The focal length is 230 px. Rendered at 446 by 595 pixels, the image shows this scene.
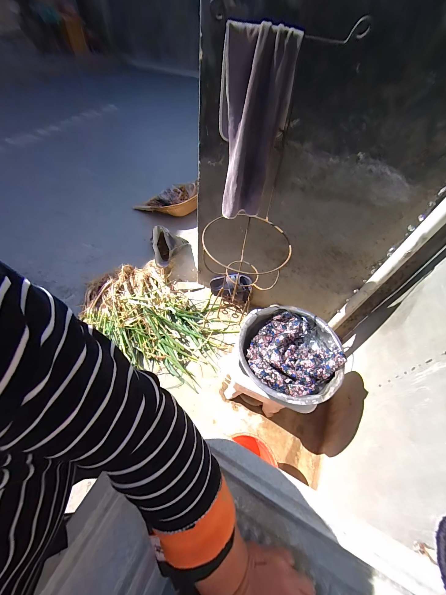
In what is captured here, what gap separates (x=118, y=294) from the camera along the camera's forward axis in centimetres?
137.9

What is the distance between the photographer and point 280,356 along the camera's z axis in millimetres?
790

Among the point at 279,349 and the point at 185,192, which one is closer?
the point at 279,349

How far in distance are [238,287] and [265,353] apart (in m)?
0.582

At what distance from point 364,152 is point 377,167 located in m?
0.065

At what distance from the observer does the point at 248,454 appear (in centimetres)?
32.7

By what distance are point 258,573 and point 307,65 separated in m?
1.049

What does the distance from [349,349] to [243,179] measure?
1.024 metres

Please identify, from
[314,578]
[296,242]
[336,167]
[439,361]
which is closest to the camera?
[314,578]

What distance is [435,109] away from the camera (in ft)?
1.955

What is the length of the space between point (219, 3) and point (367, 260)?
920mm

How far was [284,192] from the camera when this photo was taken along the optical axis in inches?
36.05

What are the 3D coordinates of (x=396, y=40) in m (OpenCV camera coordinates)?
(0.390, -0.577, 0.509)

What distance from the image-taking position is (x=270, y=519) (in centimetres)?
33.2

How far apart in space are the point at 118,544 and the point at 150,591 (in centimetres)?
6.2

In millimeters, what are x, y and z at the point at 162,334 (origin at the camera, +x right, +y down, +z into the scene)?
(-336, 205, 1268)

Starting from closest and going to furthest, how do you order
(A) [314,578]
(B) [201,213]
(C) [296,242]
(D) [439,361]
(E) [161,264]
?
(A) [314,578] < (D) [439,361] < (C) [296,242] < (B) [201,213] < (E) [161,264]

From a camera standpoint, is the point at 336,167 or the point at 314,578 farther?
the point at 336,167

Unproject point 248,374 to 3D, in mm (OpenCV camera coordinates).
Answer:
(86, 257, 756)

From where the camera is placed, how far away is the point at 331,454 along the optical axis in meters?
0.942

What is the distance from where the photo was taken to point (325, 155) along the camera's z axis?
76.5cm

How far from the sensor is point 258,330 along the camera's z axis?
90.1 centimetres
